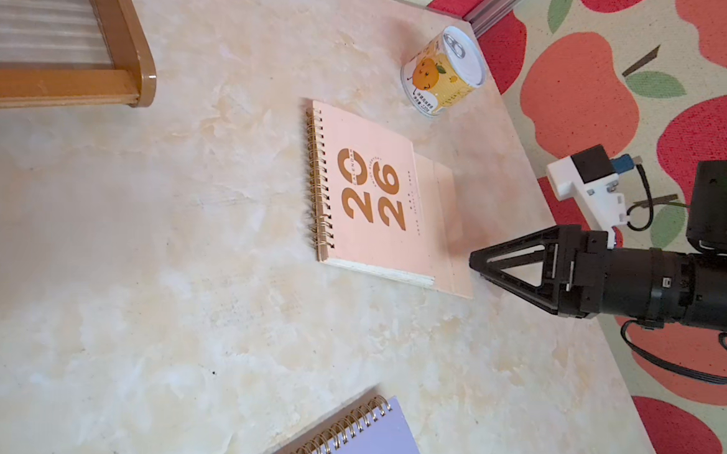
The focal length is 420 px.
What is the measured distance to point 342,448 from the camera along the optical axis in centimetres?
28.9

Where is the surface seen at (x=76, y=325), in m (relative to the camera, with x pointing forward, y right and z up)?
(0.207, -0.164, -0.053)

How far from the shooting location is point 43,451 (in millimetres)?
177

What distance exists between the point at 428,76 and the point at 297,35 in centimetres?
16.5

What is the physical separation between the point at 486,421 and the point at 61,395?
0.377 m

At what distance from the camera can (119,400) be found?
8.26 inches

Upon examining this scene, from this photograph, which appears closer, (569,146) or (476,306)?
(476,306)

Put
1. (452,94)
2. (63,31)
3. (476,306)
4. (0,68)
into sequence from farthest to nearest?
(452,94), (476,306), (63,31), (0,68)

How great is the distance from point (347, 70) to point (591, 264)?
29.2 cm

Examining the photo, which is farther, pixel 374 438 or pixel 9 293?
pixel 374 438

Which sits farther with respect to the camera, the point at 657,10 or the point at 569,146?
the point at 569,146

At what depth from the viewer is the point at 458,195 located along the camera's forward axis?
0.546 metres

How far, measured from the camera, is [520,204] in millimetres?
646

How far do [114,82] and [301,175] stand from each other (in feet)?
0.568

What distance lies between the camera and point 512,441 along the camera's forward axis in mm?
450

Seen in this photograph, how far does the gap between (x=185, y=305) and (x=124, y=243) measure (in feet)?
0.181

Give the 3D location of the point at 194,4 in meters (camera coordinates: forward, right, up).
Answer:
(0.358, -0.151, 0.187)

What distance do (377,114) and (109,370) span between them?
37.7 cm

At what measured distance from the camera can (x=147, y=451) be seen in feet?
0.696

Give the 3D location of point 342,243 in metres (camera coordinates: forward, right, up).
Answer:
(0.365, -0.021, -0.014)

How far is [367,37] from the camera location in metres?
0.532

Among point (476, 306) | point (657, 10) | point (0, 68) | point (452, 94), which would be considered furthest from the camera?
point (657, 10)

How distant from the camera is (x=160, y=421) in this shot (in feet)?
0.730
